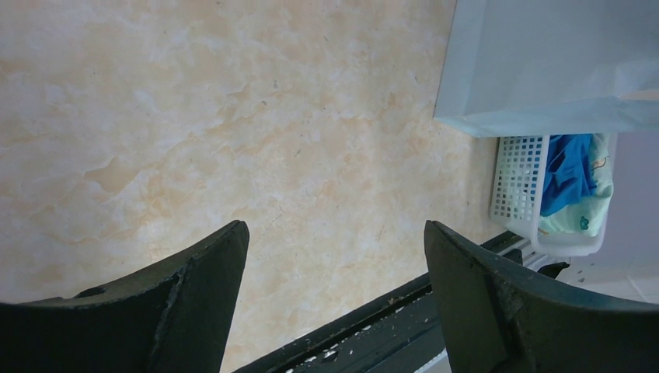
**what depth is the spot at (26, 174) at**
about 0.275 metres

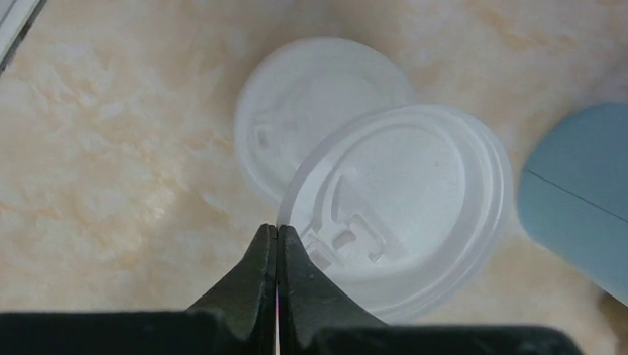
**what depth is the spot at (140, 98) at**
about 0.235 metres

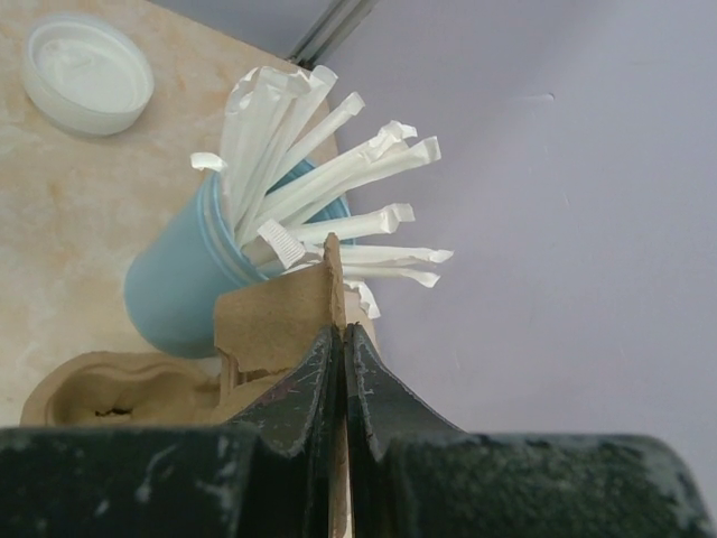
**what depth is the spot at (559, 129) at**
about 0.414 metres

